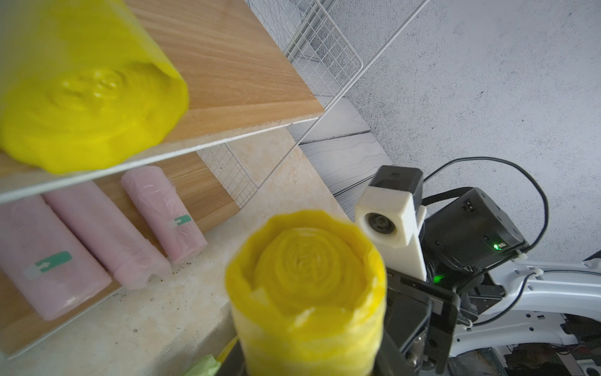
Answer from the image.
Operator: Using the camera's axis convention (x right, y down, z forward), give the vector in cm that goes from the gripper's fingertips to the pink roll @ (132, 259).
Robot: (-18.8, 0.9, 12.9)
